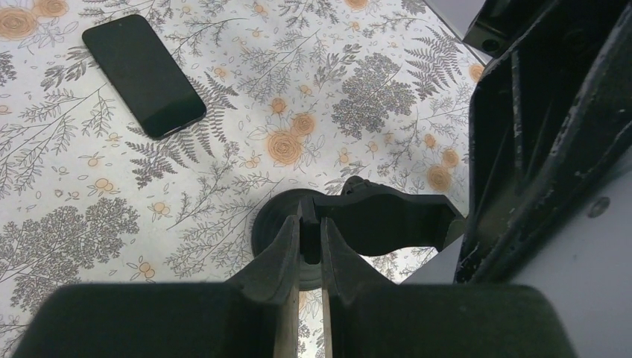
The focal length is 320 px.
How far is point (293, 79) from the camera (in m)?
0.421
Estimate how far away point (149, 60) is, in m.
0.362
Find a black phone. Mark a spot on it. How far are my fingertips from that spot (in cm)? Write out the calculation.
Where the fingertips would meet: pixel (312, 222), depth ≈ 14.9 cm
Black phone: pixel (133, 57), depth ≈ 35.8 cm
Ahead = object depth − fingertip depth = 35.8 − 14.9 = 20.9 cm
Right of the fingertips ≈ -20.6 cm
Down from the fingertips ≈ -15.9 cm
Total distance = √(ahead² + right² + down²) = √(20.9² + (-20.6)² + (-15.9)²) = 33.4 cm
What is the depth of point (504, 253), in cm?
8.6
